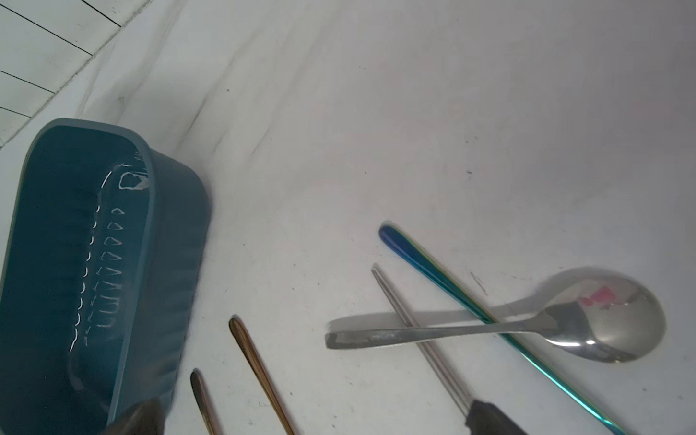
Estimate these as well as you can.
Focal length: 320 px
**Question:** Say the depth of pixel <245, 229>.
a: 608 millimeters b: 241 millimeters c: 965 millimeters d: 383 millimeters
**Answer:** b

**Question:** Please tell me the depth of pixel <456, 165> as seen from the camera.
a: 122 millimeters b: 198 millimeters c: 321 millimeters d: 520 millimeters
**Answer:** b

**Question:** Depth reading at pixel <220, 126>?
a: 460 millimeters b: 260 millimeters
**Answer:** b

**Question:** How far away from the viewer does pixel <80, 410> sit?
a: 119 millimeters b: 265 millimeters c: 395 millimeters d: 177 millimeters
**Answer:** b

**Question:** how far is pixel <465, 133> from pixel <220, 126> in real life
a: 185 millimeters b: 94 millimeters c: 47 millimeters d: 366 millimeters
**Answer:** a

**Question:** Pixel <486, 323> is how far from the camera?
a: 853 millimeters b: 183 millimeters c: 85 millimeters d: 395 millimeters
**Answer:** b

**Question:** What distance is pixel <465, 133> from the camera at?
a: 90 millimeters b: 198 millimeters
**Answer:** b

